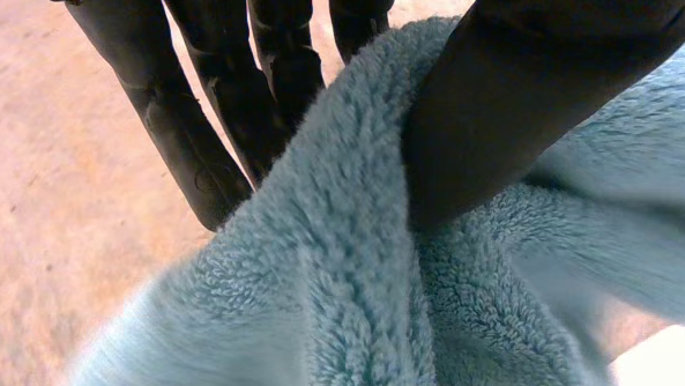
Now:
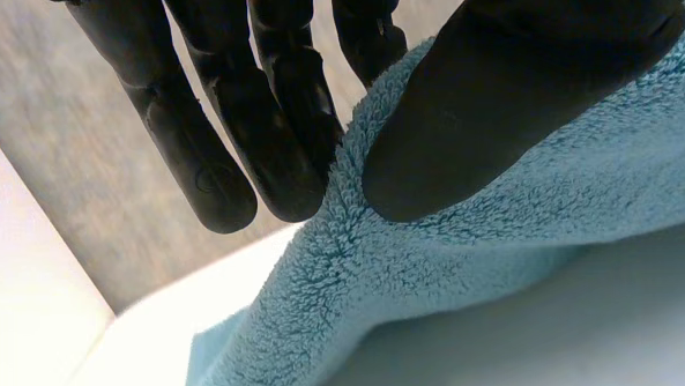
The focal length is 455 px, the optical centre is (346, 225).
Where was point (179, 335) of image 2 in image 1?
out of view
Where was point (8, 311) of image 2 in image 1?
out of view
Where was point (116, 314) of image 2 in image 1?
out of view
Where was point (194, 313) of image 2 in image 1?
out of view
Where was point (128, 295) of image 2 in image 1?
out of view
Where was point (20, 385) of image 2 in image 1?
out of view
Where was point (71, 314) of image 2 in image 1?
out of view
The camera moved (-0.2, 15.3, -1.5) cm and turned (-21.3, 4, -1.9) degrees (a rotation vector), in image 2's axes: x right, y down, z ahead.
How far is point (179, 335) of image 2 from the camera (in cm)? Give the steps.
Match in image 1: out of view, so can't triangulate
Depth ≈ 49.5 cm
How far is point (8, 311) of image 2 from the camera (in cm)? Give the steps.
Match in image 1: out of view, so can't triangulate
Depth ≈ 48.0 cm
